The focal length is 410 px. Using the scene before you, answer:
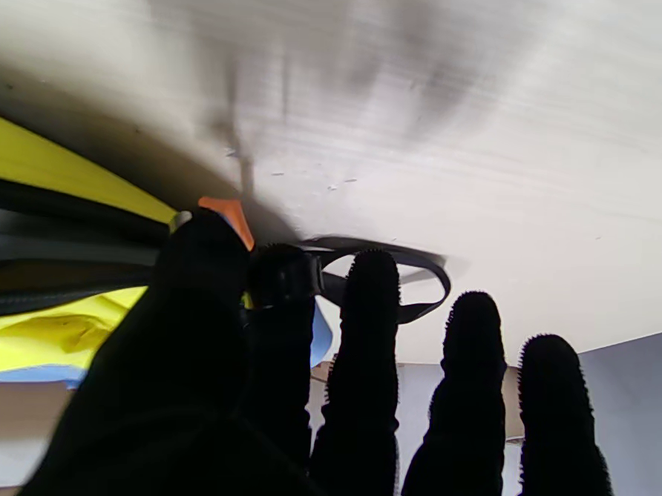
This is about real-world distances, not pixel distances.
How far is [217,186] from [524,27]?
15.1 cm

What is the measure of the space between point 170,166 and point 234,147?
36 mm

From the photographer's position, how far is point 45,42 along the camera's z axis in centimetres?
13.8

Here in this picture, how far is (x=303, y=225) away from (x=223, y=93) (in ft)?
0.337

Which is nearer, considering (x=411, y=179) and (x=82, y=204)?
(x=82, y=204)

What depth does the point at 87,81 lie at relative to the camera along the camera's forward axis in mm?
152

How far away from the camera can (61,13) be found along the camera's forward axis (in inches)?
5.05

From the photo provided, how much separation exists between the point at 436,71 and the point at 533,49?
3.2 centimetres

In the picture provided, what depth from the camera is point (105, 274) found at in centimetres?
15.6

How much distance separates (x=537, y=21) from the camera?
0.122 metres

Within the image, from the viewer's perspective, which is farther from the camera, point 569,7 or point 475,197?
point 475,197

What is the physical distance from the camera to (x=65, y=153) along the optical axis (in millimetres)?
161

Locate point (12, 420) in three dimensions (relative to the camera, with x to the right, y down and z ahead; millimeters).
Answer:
(-399, 218, 532)

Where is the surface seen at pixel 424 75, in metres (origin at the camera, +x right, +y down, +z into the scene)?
(0.034, -0.062, 0.144)

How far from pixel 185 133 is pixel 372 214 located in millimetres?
105

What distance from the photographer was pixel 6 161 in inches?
5.43

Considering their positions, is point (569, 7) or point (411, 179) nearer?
point (569, 7)

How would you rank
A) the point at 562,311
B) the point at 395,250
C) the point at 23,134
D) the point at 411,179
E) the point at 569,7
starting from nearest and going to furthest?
1. the point at 569,7
2. the point at 23,134
3. the point at 411,179
4. the point at 395,250
5. the point at 562,311

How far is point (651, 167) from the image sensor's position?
0.186 metres

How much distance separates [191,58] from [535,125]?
0.135 meters

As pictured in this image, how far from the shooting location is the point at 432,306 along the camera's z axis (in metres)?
0.317

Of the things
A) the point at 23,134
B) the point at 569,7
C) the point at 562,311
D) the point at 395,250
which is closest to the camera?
the point at 569,7

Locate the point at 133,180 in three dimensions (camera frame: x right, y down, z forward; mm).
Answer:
(-96, -33, 208)
